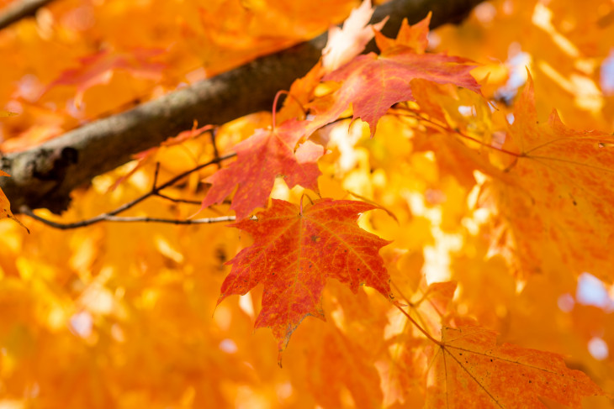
(1) For my lab report, what is the width of the red maple leaf near (x=304, y=260)? Measure in centimetres.
Solution: 8.6 centimetres
(2) How far from the camera would you say the red maple leaf near (x=304, y=260) is? Measure in centimetres.
Solution: 32.8 centimetres
(3) Quick one: depth of the leaf stem near (x=417, y=325)? Measure in centimetres.
Solution: 33.2 centimetres
(4) Let me check the distance from the maple leaf near (x=389, y=81) to the red maple leaf near (x=304, y=260). Measure in centimetres.
Solution: 11.1 centimetres
